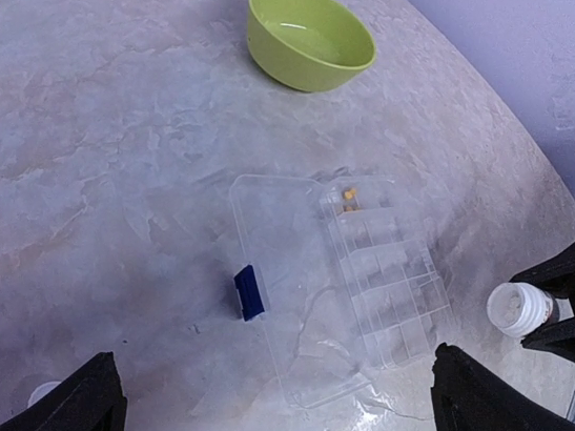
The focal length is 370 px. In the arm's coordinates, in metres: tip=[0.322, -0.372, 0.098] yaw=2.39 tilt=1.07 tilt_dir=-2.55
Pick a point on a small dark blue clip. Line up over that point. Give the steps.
Small dark blue clip: pixel (244, 280)
Spot straight below the gripper: (208, 387)
Error right in the picture ≈ 0.012 m
Error up in the picture ≈ 0.054 m
Picture right, in the arm's axes = (cos(yaw), sin(yaw)) = (cos(2.39), sin(2.39)) = (-0.731, 0.683)
Picture up, in the arm's axes = (-sin(yaw), cos(yaw)) = (-0.683, -0.731)
Move = error right * picture right + error up * picture up = 0.012 * (-0.731, 0.683) + 0.054 * (-0.683, -0.731) = (-0.046, -0.031) m
Target = tip + move = (0.322, -0.372) + (-0.046, -0.031) = (0.276, -0.403) m
Distance to move = sqrt((-0.046)^2 + (-0.031)^2) = 0.055 m
Lined up already (within 0.02 m)? 0.055 >= 0.02, so no
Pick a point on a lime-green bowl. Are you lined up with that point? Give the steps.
Lime-green bowl: pixel (307, 40)
Spot straight below the gripper: (208, 387)
Error right in the picture ≈ 0.065 m
Error up in the picture ≈ 0.281 m
Picture right, in the arm's axes = (cos(yaw), sin(yaw)) = (cos(2.39), sin(2.39)) = (-0.731, 0.683)
Picture up, in the arm's axes = (-sin(yaw), cos(yaw)) = (-0.683, -0.731)
Move = error right * picture right + error up * picture up = 0.065 * (-0.731, 0.683) + 0.281 * (-0.683, -0.731) = (-0.239, -0.161) m
Target = tip + move = (0.322, -0.372) + (-0.239, -0.161) = (0.083, -0.533) m
Distance to move = sqrt((-0.239)^2 + (-0.161)^2) = 0.288 m
Lined up (within 0.02 m)? 0.288 >= 0.02, so no
